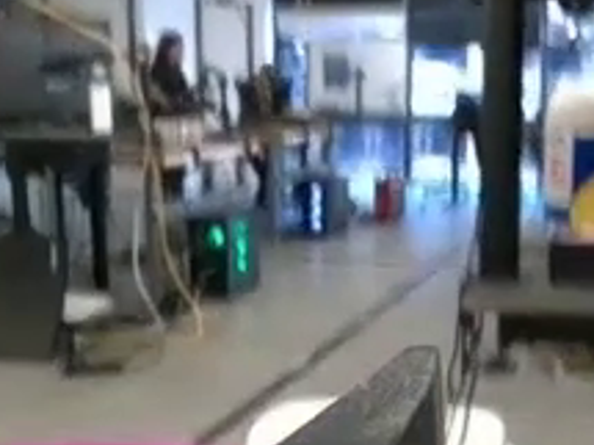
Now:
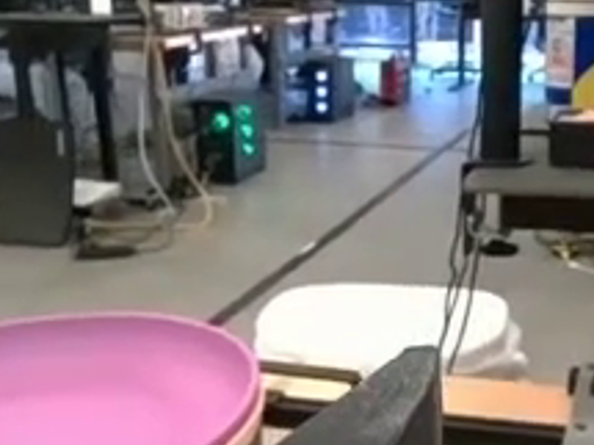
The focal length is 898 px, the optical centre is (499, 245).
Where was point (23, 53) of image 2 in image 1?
[21, 170]
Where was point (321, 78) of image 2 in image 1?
[316, 196]
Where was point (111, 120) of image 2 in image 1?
[106, 235]
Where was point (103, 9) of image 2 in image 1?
[104, 128]
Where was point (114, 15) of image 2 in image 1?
[114, 133]
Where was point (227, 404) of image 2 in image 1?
out of view
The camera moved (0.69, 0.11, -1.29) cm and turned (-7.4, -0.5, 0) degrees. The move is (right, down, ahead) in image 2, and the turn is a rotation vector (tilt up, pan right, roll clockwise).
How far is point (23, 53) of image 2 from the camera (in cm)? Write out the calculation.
In image 1: (21, 170)
Lens distortion: small
With the camera's turn undone = (21, 170) rotated by (7.4, 0.5, 0) degrees = (22, 52)
Disparity in x = 22 − 23 = -1 px, too small to triangulate
Estimated depth ≈ 350.3 cm
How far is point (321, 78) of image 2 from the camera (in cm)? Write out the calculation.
In image 1: (316, 196)
Lens distortion: small
With the camera's turn undone = (316, 196) rotated by (7.4, 0.5, 0) degrees = (321, 78)
Disparity in x = 321 − 321 = 0 px, too small to triangulate
Estimated depth ≈ 543.0 cm
